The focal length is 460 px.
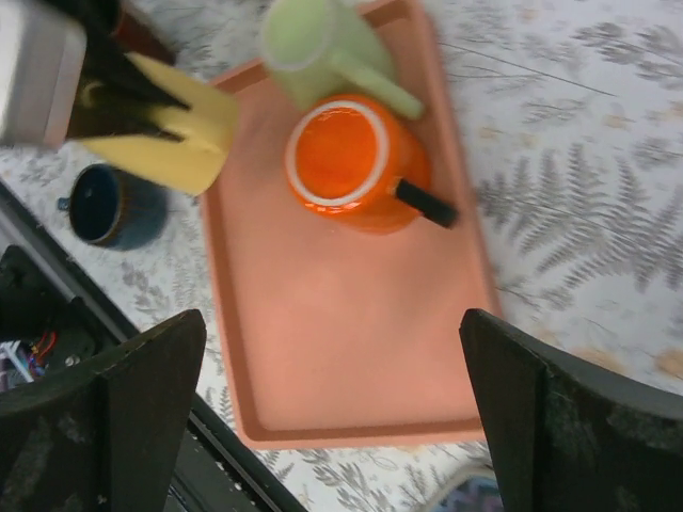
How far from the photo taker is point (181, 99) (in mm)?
283

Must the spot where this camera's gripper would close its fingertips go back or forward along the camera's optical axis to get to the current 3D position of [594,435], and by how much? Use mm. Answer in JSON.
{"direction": "back", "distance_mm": 76}

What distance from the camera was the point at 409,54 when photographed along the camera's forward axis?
37.8 centimetres

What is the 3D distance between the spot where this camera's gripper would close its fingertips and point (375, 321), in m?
0.230

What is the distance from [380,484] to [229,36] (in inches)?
17.63

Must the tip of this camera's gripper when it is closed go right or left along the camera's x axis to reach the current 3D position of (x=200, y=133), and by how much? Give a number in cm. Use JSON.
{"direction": "left", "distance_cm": 8.9}

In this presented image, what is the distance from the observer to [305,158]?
0.312 m

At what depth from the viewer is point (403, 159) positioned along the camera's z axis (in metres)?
0.299

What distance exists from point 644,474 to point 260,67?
0.422 m

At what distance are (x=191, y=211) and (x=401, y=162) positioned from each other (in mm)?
262

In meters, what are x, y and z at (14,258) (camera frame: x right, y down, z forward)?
(-0.406, 0.003, 0.562)

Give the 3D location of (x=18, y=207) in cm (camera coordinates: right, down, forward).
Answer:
(-41.6, -6.2, 58.3)

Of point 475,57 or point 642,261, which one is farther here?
point 475,57

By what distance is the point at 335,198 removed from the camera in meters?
0.299

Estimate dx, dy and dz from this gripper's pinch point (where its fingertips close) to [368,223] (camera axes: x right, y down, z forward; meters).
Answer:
(0.022, -0.043, 0.182)

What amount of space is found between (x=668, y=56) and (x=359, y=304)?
28.5cm

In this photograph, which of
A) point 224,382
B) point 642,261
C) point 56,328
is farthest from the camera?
point 56,328

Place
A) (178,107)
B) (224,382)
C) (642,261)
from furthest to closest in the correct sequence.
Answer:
(224,382), (642,261), (178,107)

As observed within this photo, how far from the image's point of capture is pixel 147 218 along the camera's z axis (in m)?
0.461

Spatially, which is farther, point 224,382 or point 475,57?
point 224,382

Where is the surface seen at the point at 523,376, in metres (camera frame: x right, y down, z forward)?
(0.040, 0.027, 0.102)

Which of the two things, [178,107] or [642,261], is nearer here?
[178,107]

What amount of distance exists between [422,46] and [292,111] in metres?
0.127

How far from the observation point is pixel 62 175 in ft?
1.811

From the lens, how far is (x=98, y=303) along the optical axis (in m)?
0.517

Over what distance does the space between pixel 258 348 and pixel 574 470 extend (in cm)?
35.2

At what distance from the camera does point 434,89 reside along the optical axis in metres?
0.347
